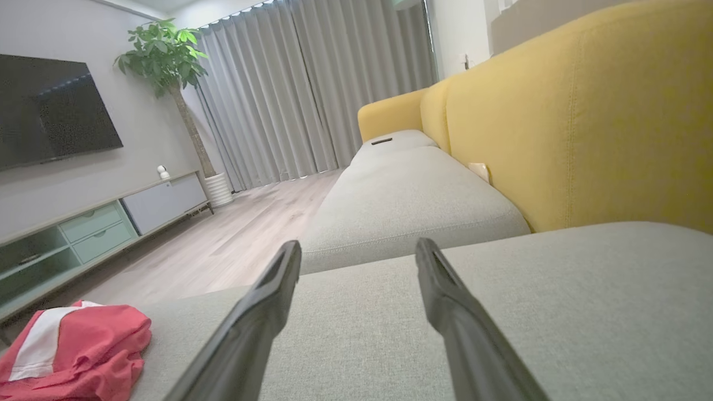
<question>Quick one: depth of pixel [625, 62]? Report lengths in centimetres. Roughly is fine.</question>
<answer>44 cm.</answer>
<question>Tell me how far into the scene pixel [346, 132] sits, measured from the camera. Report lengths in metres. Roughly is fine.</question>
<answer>3.81 m.</answer>
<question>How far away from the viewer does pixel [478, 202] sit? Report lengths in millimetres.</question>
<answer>671 mm.</answer>
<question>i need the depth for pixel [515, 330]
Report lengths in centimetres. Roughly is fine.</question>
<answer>26 cm.</answer>
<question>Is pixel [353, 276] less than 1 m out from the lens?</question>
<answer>Yes.</answer>
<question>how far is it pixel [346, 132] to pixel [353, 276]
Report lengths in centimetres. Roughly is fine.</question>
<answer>352 cm.</answer>
